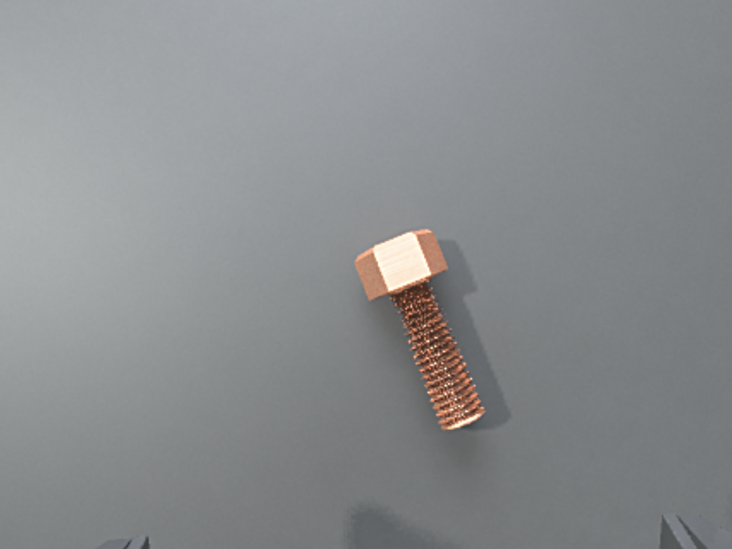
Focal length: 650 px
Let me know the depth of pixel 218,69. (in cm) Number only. 12
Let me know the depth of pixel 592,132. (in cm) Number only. 12
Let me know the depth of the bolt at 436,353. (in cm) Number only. 11
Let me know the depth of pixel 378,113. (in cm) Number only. 12
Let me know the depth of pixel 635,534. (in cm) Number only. 11
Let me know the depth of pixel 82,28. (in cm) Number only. 12
